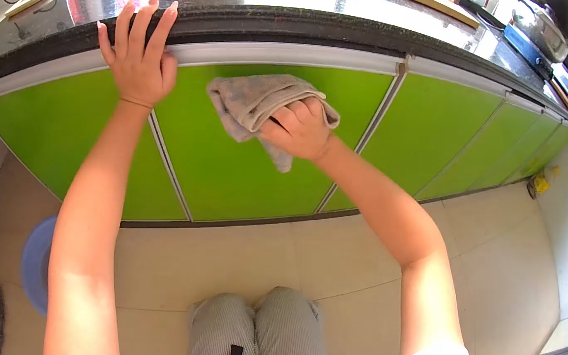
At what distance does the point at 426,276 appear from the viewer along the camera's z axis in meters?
0.262

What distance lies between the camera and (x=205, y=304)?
2.062ft

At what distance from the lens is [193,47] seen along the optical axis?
0.955 feet

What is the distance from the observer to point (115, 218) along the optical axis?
228mm

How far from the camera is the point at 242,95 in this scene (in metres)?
0.283

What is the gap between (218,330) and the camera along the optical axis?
550 mm

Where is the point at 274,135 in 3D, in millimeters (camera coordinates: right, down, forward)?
(-11, -49, 297)

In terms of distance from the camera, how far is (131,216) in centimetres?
100.7

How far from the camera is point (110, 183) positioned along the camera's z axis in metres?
0.226

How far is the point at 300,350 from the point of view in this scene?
0.551 meters

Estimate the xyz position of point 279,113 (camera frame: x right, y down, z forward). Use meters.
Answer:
(-0.004, -0.072, 0.281)
